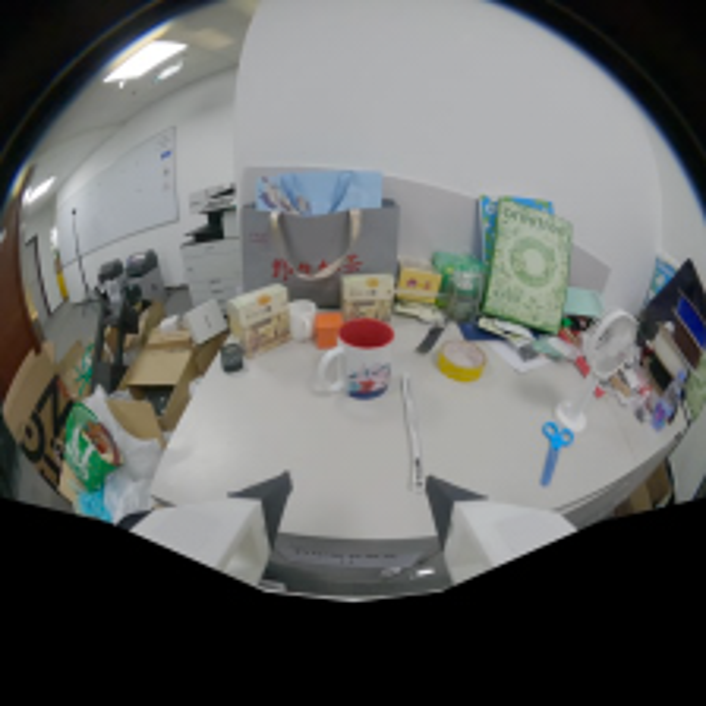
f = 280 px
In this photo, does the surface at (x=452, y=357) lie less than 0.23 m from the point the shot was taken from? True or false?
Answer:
False
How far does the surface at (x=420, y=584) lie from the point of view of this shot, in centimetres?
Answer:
68.3 cm
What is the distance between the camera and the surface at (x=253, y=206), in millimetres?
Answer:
550 mm
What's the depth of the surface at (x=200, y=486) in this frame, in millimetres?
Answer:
275 mm
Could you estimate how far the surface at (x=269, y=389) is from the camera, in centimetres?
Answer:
42.3 cm
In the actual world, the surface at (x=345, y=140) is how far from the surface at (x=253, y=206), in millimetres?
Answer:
268 mm
